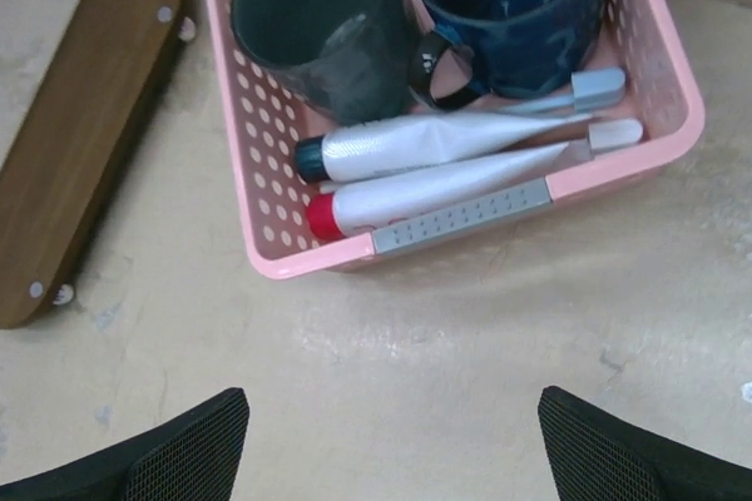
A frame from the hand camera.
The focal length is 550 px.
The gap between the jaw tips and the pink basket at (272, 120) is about 0.221 meters.
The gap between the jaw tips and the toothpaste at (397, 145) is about 0.180 meters.
